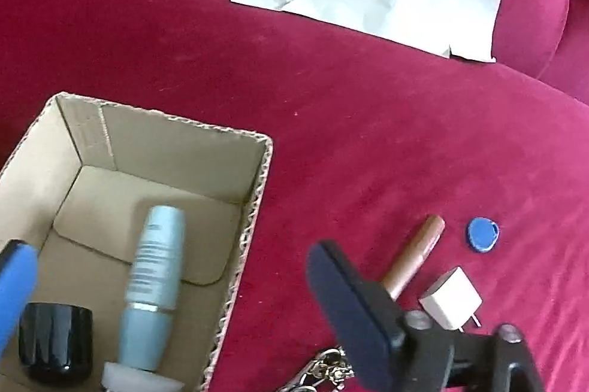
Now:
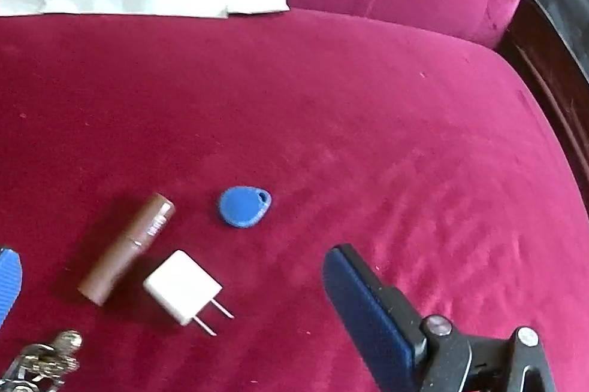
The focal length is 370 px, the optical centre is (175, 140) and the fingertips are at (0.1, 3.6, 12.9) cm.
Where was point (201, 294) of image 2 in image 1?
[468, 307]
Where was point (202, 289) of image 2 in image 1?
[472, 300]
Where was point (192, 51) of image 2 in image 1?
[431, 84]
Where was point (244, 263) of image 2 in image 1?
[482, 284]
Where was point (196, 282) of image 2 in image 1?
[469, 295]
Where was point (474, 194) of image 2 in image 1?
out of view
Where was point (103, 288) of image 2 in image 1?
[397, 294]
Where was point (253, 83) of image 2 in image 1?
[480, 126]
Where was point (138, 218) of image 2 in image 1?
[422, 234]
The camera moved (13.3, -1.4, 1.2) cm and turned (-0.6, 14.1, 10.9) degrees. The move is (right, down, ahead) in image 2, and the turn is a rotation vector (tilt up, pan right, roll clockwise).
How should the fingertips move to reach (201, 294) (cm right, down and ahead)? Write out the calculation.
In image 1: (468, 307)
Lens distortion: too large to triangulate
Depth ≈ 17.5 cm
Right of the camera ≈ 1.3 cm
Down from the camera ≈ 7.7 cm
From the fingertips = (right, down, depth) − fingertips = (1.3, 7.7, 17.5) − (0.1, 3.6, 12.9) = (1.2, 4.1, 4.6) cm
Would the fingertips close on that exact spot? no
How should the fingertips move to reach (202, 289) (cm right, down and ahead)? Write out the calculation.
In image 1: (472, 300)
Lens distortion: too large to triangulate
Depth ≈ 17.6 cm
Right of the camera ≈ 1.4 cm
Down from the camera ≈ 7.5 cm
From the fingertips = (right, down, depth) − fingertips = (1.4, 7.5, 17.6) − (0.1, 3.6, 12.9) = (1.3, 3.9, 4.7) cm
Would the fingertips close on that exact spot? no
